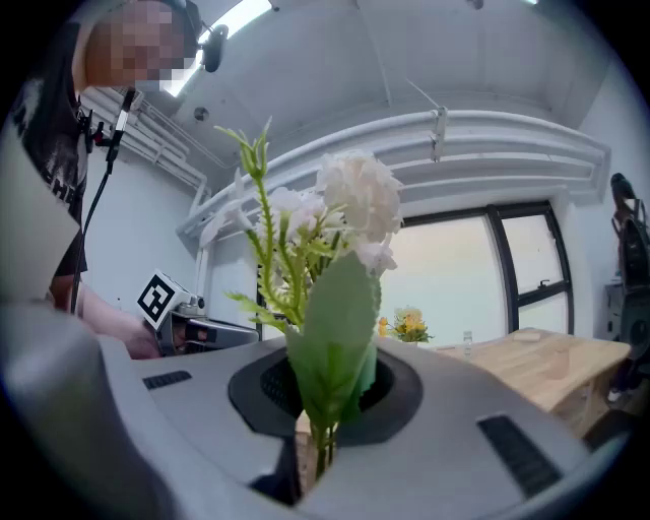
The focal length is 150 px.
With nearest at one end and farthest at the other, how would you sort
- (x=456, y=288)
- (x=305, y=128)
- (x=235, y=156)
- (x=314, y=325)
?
1. (x=314, y=325)
2. (x=456, y=288)
3. (x=305, y=128)
4. (x=235, y=156)

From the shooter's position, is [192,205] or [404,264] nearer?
[404,264]

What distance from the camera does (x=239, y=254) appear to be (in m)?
1.656

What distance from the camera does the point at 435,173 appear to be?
3.253 ft

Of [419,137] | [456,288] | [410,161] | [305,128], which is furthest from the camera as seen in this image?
[305,128]

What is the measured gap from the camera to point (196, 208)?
154.5 centimetres

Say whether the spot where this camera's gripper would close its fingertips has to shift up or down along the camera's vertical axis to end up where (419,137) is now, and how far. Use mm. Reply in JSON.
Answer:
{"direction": "up", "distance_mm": 835}

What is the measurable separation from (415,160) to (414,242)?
0.697 meters

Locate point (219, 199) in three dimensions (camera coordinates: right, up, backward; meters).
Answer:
(-0.968, 0.524, -1.179)

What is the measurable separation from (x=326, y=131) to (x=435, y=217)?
144.9 centimetres

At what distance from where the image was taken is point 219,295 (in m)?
1.660

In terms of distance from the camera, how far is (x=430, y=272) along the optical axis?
3.903 feet

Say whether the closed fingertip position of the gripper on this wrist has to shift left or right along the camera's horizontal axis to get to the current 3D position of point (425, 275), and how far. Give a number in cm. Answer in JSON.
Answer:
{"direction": "right", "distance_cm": 86.2}

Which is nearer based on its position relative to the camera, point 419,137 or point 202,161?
point 419,137

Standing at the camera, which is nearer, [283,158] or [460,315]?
[283,158]

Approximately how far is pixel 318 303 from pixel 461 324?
155.0 centimetres

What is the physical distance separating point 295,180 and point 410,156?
85.2cm

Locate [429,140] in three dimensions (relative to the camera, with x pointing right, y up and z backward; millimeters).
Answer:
(663, 758, -742)

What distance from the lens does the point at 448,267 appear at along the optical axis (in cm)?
113.2

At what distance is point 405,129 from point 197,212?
6.427 ft

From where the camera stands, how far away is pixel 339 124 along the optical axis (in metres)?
1.385

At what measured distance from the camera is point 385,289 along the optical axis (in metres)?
1.310

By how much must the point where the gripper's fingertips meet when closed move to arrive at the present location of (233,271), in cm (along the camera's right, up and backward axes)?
(-109.6, -11.6, -153.4)

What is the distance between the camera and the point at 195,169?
159.8 centimetres

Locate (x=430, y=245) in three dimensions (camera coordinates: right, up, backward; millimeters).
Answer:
(934, 109, -1236)

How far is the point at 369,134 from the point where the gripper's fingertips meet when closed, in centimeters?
100.3

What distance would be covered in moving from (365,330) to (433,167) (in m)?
1.401
